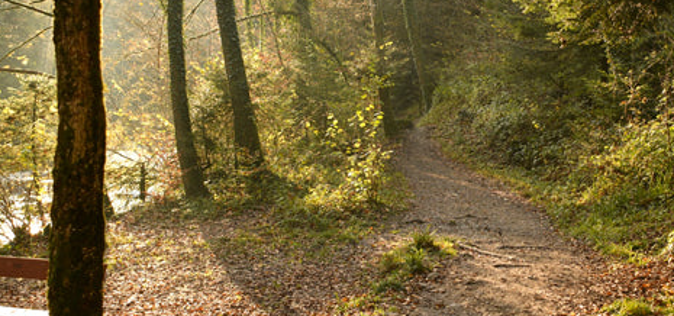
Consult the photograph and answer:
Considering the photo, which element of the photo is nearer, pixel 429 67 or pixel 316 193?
pixel 316 193

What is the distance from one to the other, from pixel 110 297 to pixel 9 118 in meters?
4.99

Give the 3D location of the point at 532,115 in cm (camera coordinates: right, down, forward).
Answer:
(553, -121, 1943)

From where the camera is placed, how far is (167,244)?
43.8ft

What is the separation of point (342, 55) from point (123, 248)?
11918 mm

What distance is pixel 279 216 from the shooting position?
47.2 ft

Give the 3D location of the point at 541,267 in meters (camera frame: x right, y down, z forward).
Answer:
(2.87, 1.53, 9.57)

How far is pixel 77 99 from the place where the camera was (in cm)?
422

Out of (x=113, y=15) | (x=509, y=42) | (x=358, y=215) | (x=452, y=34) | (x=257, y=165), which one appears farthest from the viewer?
(x=113, y=15)

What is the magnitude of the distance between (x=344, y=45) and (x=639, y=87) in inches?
488

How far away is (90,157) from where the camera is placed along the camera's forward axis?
13.9 feet

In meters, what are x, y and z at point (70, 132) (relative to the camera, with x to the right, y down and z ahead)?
(-1.47, -0.14, 4.22)

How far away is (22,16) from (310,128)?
69.8 ft

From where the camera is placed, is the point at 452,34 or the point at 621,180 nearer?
the point at 621,180

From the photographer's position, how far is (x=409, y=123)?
2762cm

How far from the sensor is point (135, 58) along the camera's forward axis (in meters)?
25.0

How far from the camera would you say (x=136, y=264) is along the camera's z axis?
12028 millimetres

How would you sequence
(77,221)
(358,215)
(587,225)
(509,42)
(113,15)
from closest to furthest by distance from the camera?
(77,221)
(587,225)
(358,215)
(509,42)
(113,15)

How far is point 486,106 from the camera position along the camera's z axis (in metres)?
22.6

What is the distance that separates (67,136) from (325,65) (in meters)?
17.2

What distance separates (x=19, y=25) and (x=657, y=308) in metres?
32.8

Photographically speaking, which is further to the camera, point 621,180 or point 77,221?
point 621,180

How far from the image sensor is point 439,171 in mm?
19152
